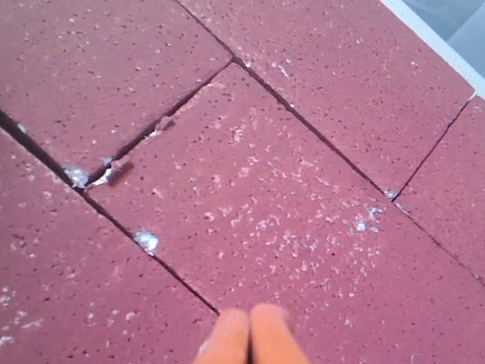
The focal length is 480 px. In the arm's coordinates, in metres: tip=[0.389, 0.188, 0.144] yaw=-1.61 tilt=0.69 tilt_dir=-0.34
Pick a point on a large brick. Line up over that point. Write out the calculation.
Large brick: pixel (257, 213)
Where the gripper would land: (188, 352)
Gap right in the image ≈ 0.034 m
Gap up in the image ≈ 0.072 m
Image right, in the arm's axes = (cos(yaw), sin(yaw)) = (cos(-1.61), sin(-1.61)) = (-0.039, -0.999)
Image up, in the arm's axes = (-sin(yaw), cos(yaw)) = (0.999, -0.039)
Move = gap right * image right + gap up * image up = 0.034 * (-0.039, -0.999) + 0.072 * (0.999, -0.039) = (0.071, -0.037) m
Goal = tip + move = (0.389, 0.188) + (0.071, -0.037) = (0.460, 0.151) m
Distance to move = sqrt(0.071^2 + (-0.037)^2) = 0.080 m
Lined up before the move (within 0.02 m)? 0.080 >= 0.02, so no
